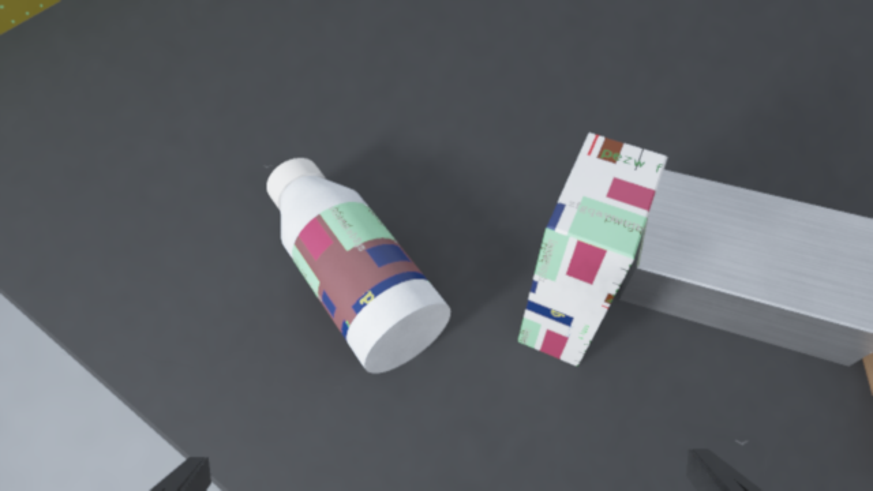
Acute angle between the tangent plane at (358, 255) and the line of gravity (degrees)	88°
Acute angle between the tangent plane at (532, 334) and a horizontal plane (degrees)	90°
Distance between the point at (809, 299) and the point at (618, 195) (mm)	120 millimetres
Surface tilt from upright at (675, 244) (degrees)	90°
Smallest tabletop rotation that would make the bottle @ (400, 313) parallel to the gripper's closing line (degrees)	56°
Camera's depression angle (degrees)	57°
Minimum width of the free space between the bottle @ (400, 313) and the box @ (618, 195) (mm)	34 millimetres
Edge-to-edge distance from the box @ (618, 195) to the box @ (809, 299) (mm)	8 millimetres
